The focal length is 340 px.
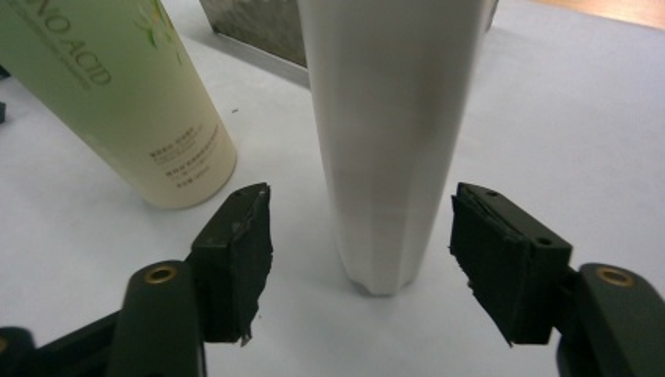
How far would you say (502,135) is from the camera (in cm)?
25.1

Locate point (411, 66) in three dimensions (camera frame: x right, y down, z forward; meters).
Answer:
(0.019, -0.030, 0.083)

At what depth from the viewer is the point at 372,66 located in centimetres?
8.4

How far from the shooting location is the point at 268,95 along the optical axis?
0.305 meters

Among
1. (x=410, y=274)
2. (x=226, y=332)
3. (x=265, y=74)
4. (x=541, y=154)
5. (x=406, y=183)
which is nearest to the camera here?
(x=226, y=332)

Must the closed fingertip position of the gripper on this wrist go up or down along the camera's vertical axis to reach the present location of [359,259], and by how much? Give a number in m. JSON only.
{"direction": "down", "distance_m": 0.030}

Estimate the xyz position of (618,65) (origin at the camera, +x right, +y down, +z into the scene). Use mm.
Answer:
(236, -101, 279)

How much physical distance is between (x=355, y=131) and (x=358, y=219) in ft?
0.157

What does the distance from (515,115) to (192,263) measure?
0.265 meters

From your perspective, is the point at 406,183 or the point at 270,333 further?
the point at 270,333

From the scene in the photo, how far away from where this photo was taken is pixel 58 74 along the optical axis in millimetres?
147

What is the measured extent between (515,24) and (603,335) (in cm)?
35.1

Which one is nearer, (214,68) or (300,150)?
(300,150)

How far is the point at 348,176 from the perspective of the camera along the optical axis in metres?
0.122

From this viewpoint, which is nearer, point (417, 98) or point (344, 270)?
point (417, 98)

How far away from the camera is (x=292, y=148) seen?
26.7cm

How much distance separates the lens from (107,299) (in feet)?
0.704

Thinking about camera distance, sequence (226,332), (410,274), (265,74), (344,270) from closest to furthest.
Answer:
(226,332)
(410,274)
(344,270)
(265,74)

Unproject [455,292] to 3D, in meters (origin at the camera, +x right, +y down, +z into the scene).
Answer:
(0.071, 0.060, 0.194)

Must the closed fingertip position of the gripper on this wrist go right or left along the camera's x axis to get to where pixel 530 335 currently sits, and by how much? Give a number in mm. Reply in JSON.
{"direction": "right", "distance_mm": 35}

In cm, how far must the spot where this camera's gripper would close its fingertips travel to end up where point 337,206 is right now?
3.1

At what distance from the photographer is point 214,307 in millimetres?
72

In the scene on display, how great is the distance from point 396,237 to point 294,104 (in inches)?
7.28

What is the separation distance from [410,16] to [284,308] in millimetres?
172

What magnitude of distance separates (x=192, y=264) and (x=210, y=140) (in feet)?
0.551

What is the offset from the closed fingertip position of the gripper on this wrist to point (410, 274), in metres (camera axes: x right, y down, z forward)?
(0.034, 0.040, 0.072)

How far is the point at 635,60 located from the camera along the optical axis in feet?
0.918
